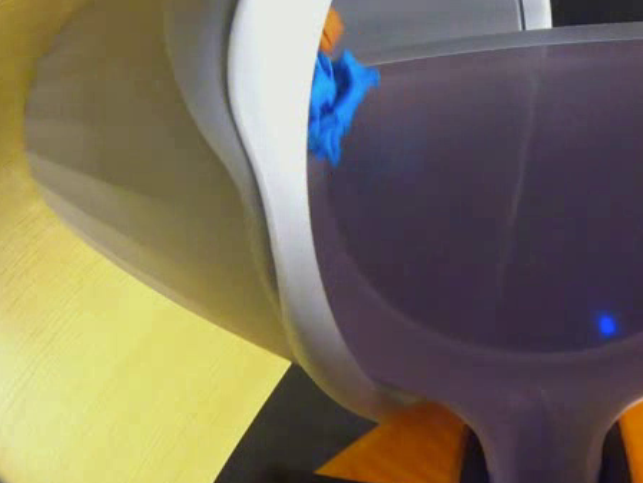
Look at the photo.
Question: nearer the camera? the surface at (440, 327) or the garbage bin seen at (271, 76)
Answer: The garbage bin seen at (271, 76), I think.

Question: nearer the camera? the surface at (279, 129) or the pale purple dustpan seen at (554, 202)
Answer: The surface at (279, 129), I think.

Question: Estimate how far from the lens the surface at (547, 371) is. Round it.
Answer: Roughly 11 centimeters.

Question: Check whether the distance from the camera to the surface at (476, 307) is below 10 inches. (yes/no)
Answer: Yes.

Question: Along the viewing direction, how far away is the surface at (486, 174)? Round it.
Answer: Approximately 14 centimeters.

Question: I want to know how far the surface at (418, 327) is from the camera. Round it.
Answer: Close to 14 centimeters.

